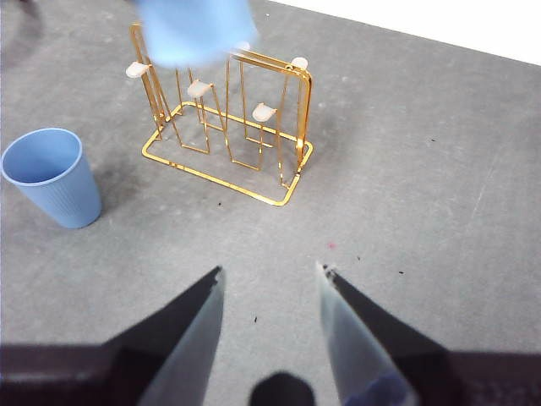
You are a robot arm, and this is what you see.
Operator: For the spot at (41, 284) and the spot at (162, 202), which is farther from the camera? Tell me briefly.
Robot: The spot at (162, 202), by depth.
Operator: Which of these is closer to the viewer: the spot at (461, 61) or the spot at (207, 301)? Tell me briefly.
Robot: Closer: the spot at (207, 301)
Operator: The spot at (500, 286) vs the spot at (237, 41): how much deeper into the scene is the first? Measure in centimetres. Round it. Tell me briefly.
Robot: Just about 18cm.
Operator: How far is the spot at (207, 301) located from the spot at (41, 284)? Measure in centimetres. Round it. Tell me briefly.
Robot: 42cm or so.
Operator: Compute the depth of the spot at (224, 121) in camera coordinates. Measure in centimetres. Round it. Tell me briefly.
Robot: Depth: 59cm.
